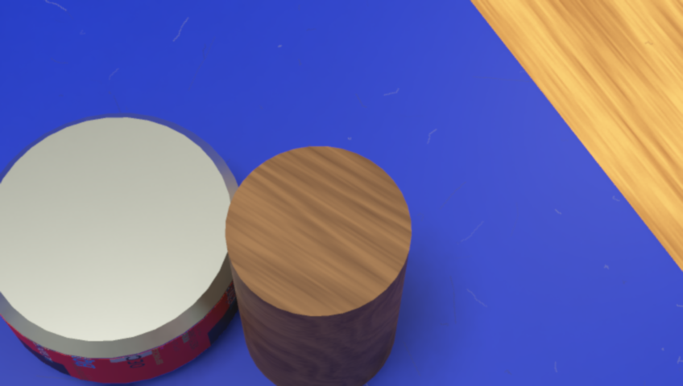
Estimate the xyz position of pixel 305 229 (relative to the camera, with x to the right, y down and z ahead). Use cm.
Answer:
(-1.0, 1.0, 31.4)

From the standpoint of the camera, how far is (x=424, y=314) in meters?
0.386

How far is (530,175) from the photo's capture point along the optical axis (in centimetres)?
41.0

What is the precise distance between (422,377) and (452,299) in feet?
0.096

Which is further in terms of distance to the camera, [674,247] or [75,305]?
[674,247]

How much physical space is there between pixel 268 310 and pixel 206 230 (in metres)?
0.059

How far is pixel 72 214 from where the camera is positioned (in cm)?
36.3

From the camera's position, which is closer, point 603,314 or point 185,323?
point 185,323

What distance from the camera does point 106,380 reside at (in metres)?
0.367

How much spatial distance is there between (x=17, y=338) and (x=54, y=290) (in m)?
0.040

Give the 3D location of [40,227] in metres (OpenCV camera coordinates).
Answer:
(-0.094, 0.011, 0.361)

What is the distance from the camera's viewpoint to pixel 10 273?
0.354 m

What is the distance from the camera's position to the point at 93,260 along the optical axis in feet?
1.167

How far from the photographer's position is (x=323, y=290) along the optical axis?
12.06 inches

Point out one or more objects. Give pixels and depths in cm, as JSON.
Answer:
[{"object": "can", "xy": [116, 248], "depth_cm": 35.8}]

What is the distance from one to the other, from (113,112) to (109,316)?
0.098 m

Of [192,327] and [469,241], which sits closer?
[192,327]

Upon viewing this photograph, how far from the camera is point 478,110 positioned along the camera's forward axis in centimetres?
42.1
